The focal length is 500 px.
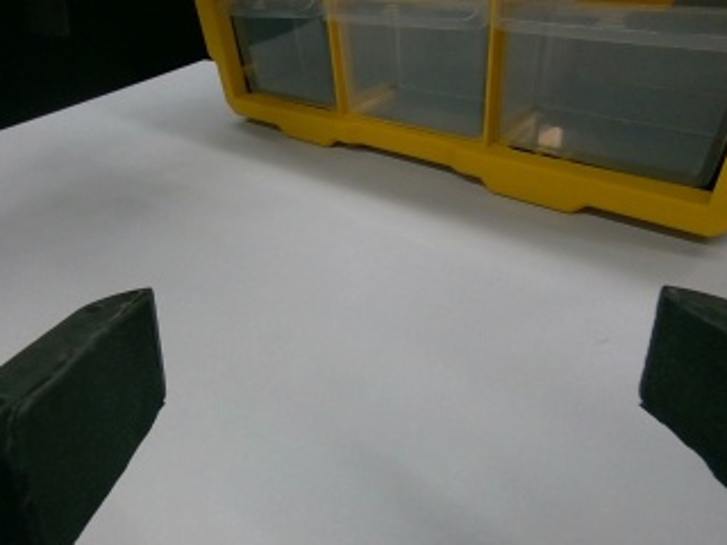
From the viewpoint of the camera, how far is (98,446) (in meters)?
0.072

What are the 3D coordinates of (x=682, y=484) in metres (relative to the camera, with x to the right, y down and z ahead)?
(0.099, 0.066, 0.153)

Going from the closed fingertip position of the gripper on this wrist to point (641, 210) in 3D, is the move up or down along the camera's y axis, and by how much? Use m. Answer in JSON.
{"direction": "up", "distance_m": 0.038}

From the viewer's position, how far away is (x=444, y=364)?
0.202 metres

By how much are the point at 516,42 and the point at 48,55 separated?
99.1 centimetres

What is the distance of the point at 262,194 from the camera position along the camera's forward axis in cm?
33.5

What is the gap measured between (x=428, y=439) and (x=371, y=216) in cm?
15.4

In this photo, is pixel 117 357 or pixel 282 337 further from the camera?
pixel 282 337

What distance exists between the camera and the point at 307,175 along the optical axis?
1.147 feet

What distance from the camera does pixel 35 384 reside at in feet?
0.200

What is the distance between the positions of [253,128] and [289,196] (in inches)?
5.57

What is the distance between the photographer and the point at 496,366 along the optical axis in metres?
0.197

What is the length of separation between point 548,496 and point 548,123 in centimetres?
19.9

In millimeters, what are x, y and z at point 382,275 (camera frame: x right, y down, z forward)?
(10, 2, 251)

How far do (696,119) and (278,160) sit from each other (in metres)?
0.264

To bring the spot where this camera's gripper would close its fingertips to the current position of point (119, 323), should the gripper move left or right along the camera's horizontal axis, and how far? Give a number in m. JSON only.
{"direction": "left", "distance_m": 0.046}

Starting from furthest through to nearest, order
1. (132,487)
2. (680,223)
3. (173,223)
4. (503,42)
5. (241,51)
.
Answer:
(241,51), (173,223), (503,42), (680,223), (132,487)

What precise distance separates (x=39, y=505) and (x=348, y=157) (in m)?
0.326

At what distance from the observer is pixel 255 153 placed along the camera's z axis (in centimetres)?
39.1

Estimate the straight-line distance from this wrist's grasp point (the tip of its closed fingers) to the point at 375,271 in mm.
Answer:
143

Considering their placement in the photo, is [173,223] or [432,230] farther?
[173,223]

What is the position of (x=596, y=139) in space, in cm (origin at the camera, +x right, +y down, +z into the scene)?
(12.3, -7.1, 26.2)

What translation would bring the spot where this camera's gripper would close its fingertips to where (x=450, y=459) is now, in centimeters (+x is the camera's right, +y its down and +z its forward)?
(2.3, 5.7, 5.6)

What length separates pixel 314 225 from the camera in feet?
0.971

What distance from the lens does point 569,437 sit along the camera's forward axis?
0.557ft

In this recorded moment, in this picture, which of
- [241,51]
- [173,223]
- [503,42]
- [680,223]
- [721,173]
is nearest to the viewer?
[721,173]
